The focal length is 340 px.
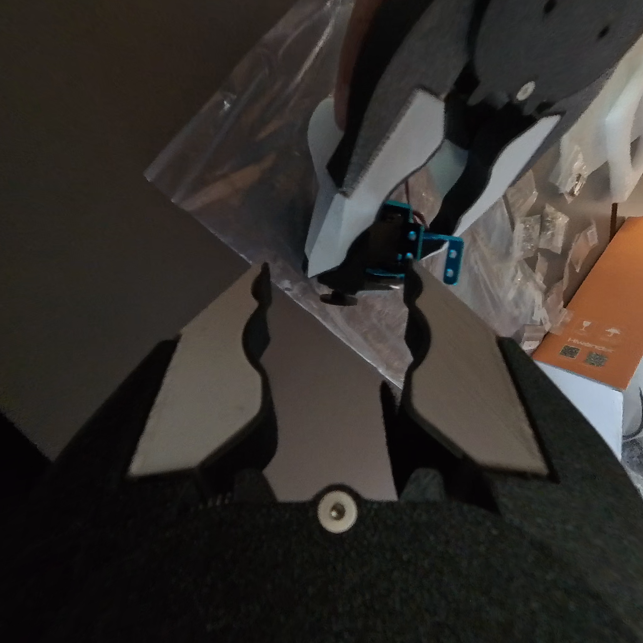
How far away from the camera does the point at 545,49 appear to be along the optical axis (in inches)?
3.46

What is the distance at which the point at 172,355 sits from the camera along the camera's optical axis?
0.089 meters

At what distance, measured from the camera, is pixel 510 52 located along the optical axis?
86 millimetres

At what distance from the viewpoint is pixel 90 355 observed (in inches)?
5.73

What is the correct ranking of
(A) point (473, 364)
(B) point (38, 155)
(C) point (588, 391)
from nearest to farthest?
(A) point (473, 364) < (B) point (38, 155) < (C) point (588, 391)

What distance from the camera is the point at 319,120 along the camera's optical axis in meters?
0.143

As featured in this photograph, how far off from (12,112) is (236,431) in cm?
13.2

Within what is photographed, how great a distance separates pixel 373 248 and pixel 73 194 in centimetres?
11.8

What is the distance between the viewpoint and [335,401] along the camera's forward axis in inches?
8.99

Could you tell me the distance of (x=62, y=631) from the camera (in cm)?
4.6

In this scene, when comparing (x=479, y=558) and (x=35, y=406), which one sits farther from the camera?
(x=35, y=406)

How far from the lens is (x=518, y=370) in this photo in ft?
0.261

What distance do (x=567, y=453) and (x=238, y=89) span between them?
173 millimetres

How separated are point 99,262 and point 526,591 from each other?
0.521 ft

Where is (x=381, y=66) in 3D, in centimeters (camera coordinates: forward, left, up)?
(8.3, -1.6, 6.8)

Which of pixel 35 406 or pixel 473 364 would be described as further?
pixel 35 406

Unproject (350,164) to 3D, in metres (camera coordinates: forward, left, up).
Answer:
(0.107, -0.010, 0.052)

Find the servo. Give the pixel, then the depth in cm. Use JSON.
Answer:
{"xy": [356, 264], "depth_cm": 15.1}
